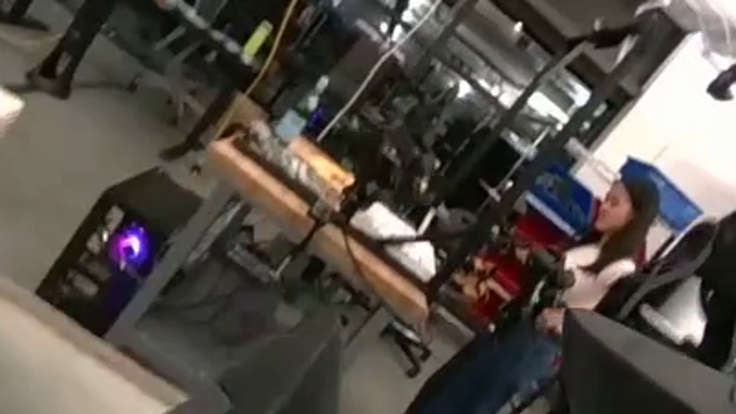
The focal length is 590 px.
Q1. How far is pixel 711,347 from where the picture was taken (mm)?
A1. 401 millimeters.

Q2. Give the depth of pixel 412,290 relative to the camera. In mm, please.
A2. 1721 millimeters.

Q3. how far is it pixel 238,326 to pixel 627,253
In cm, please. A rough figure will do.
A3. 143 centimeters.

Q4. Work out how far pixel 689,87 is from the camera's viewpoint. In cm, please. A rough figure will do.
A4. 451 centimeters.

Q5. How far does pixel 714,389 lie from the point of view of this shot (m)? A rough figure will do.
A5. 0.07 meters.

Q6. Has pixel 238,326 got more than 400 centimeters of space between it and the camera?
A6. No.

